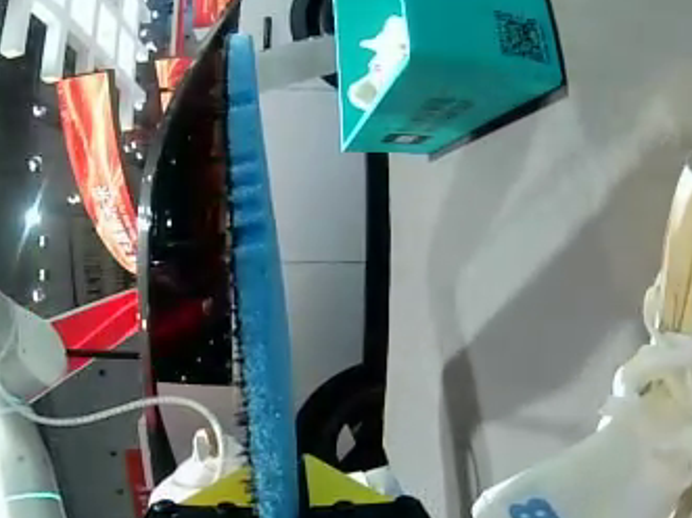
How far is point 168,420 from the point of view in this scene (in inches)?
98.91

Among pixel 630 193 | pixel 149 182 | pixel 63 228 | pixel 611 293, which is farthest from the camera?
pixel 63 228

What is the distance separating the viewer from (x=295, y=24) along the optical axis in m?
2.448

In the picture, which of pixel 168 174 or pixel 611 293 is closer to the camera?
pixel 611 293

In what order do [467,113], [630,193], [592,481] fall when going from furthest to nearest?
1. [467,113]
2. [630,193]
3. [592,481]

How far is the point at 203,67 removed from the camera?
2.462 metres

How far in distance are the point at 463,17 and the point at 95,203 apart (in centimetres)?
624.0

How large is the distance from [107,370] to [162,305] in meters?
4.109

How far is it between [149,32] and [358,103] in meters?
7.051

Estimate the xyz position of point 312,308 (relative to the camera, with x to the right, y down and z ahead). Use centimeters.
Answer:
(-19.2, 28.1, 254.4)

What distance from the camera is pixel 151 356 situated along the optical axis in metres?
2.558

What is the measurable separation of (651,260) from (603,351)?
0.270 ft

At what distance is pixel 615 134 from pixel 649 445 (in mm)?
229

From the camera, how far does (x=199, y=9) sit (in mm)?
5677

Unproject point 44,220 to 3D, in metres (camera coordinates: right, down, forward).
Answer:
(-4.389, -0.673, 5.452)

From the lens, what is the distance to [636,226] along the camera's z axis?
0.836 ft

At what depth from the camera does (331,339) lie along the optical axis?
257.4 cm

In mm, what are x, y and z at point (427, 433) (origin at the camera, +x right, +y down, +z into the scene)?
(140, 281, 680)

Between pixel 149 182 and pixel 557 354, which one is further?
pixel 149 182

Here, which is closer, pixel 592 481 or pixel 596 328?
pixel 592 481

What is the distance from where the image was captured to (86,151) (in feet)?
17.536

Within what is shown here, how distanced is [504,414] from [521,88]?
32.4cm

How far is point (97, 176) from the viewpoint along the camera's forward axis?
5390 millimetres
